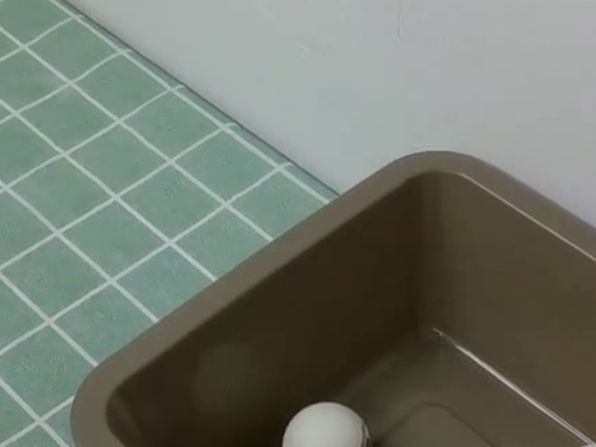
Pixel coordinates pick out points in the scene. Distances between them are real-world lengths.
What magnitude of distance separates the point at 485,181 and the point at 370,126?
9.4 cm

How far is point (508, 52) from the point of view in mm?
533

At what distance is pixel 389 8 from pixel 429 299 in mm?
146

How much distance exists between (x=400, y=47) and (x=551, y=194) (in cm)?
9.9

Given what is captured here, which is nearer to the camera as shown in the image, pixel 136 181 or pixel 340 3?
pixel 340 3

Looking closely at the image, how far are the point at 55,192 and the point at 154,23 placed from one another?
122mm

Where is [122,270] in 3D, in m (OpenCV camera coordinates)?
(-0.096, 0.026, 0.680)

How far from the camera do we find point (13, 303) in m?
0.66

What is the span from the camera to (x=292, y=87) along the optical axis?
0.68m

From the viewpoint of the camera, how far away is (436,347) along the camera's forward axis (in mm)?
632

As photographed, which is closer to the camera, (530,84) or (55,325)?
(530,84)

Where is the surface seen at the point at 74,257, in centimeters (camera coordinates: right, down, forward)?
(-12.3, 1.9, 68.7)

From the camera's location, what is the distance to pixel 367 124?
64.4 centimetres

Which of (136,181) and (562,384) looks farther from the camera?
(136,181)

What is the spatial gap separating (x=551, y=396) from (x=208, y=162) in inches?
10.17

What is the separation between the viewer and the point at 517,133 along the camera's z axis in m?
0.56

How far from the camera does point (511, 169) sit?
57.3 cm

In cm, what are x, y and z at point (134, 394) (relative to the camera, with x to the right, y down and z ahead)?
(-6.9, 7.2, 52.4)

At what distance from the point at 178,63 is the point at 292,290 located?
0.24 metres

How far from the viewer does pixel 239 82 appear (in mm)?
723

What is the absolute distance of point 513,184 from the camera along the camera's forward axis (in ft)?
1.86
